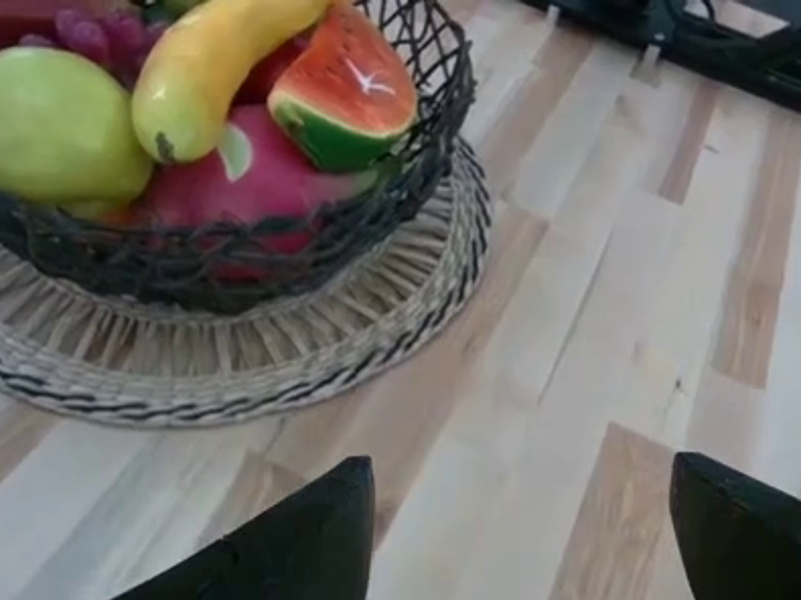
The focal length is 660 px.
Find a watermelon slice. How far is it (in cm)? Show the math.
Position in the image: (341, 102)
Edges: (303, 53), (393, 143)
Span in pixels = √((393 − 303)² + (143 − 53)²) = 127 px
Real span ≈ 6.3 cm
Depth = focal length × real span / span in pixels = 660 × 6.3 / 127 = 32.7 cm
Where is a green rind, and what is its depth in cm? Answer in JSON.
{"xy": [341, 148], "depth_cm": 33.8}
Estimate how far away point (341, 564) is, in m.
0.086
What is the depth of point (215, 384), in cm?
35.7
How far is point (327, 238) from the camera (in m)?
0.322
